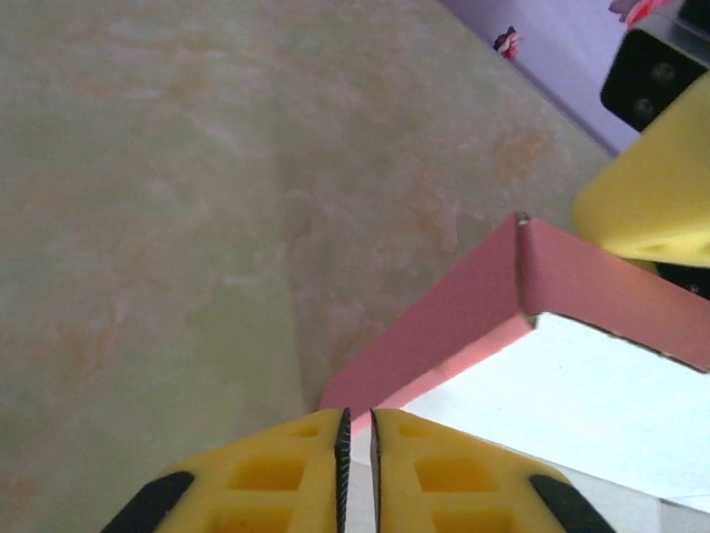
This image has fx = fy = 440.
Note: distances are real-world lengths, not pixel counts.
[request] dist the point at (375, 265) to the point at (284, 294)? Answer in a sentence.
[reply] I get 6.0 cm.
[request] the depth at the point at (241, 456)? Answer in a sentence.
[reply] It's roughly 6.9 cm from the lens.
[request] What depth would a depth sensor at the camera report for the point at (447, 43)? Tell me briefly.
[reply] Looks like 47.3 cm.
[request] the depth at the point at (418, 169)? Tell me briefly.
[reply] 32.1 cm or so.
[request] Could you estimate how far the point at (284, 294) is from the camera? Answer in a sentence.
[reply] I'd say 21.6 cm.
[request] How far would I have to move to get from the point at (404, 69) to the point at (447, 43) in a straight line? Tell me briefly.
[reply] About 11.1 cm, straight-line.
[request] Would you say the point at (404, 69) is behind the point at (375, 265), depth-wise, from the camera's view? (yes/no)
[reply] yes
